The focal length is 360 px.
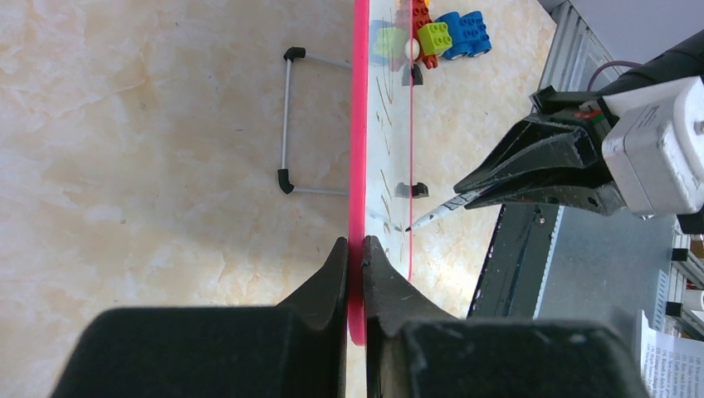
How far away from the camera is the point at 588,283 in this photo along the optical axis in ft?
2.01

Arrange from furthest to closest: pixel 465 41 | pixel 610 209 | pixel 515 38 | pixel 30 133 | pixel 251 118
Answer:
1. pixel 515 38
2. pixel 465 41
3. pixel 251 118
4. pixel 30 133
5. pixel 610 209

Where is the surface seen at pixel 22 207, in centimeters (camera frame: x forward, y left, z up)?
(26.3, 24.9, -0.7)

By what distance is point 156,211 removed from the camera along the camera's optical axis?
1.003ft

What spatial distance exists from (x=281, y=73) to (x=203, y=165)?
128 millimetres

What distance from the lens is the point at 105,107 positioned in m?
0.29

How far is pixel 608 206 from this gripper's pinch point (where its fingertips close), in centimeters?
16.3

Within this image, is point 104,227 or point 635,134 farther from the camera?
point 104,227

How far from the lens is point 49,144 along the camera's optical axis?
27.5cm

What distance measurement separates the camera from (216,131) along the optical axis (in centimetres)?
33.7

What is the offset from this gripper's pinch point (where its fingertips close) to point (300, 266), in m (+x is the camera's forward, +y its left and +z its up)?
(0.216, 0.058, -0.050)

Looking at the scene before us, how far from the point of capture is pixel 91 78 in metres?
0.29

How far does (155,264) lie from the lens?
0.989ft

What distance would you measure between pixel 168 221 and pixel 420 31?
13.97 inches

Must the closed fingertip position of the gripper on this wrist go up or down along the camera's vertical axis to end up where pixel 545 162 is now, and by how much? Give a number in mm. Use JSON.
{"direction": "up", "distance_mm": 43}

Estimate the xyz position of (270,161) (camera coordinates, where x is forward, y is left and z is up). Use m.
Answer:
(0.361, 0.088, 0.038)

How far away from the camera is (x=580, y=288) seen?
0.60 metres

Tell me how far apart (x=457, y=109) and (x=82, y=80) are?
424mm

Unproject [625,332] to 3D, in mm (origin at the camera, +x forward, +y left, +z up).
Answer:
(652, -493, -245)

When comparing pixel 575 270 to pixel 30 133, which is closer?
pixel 30 133

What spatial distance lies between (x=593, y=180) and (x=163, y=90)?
1.129 ft

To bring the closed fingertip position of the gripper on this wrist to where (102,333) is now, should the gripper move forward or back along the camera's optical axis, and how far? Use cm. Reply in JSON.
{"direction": "back", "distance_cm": 11.6}

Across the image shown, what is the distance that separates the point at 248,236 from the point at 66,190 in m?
0.15

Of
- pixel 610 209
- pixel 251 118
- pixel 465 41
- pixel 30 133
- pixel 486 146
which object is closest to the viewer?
pixel 610 209

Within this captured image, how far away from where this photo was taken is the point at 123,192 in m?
0.29

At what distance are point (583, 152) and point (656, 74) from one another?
7.4 centimetres
